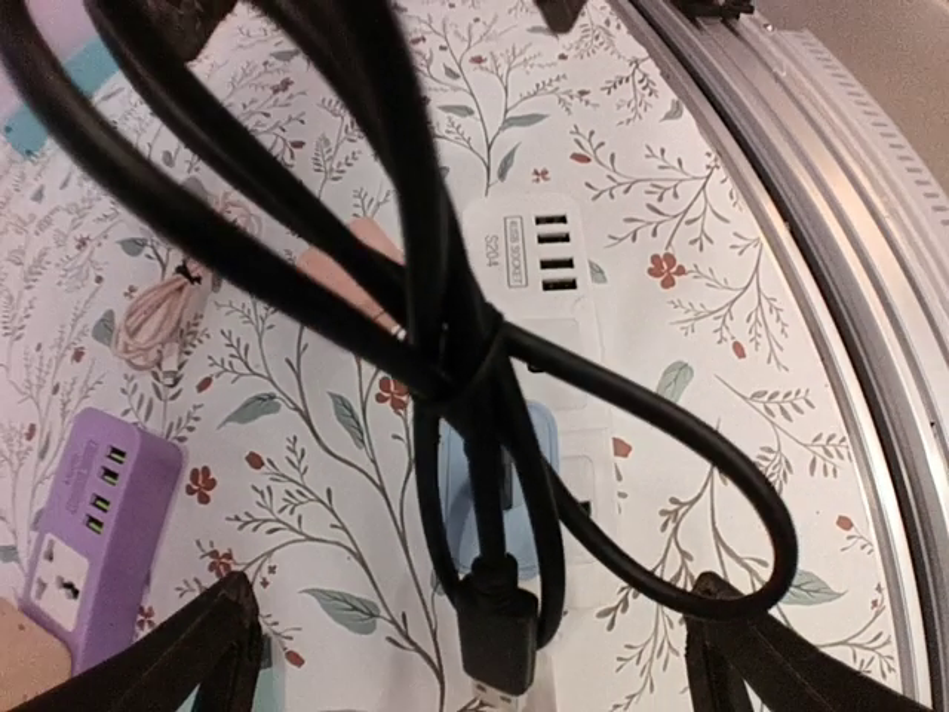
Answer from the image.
**Question:** Would it be wrong to say the purple power strip is in the right half of the picture?
**Answer:** yes

**Question:** The arm must reach the USB plug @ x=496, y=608, starting from the purple power strip; which direction across the image is that, right or left?
**Answer:** right

